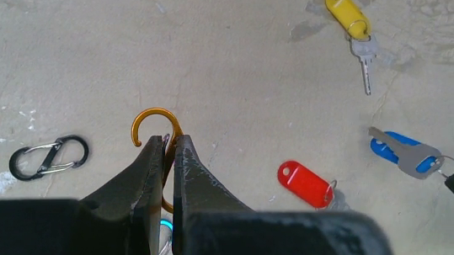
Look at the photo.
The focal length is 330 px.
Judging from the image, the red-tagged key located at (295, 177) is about 0.050 m long.
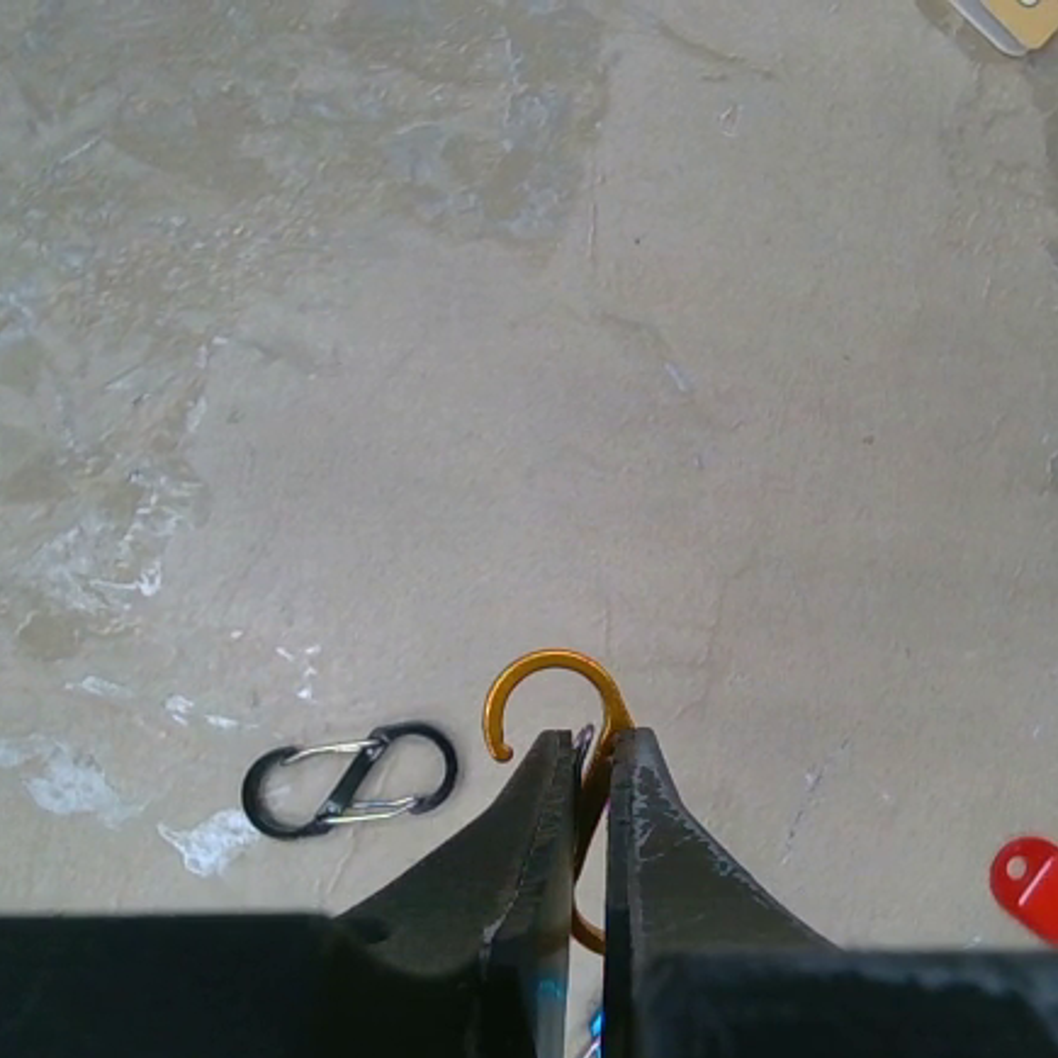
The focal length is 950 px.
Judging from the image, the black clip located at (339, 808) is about 0.051 m long.
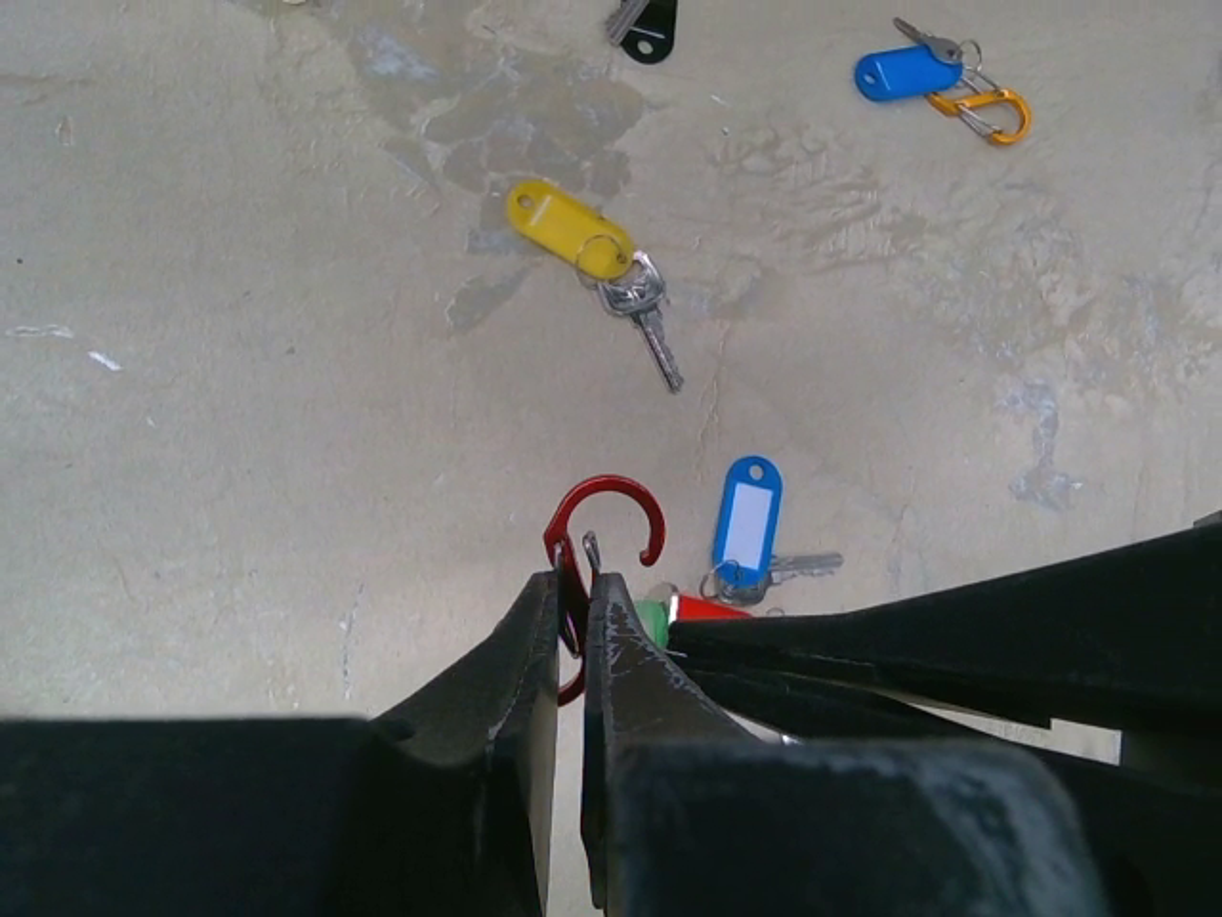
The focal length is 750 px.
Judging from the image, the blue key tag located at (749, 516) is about 0.050 m long.
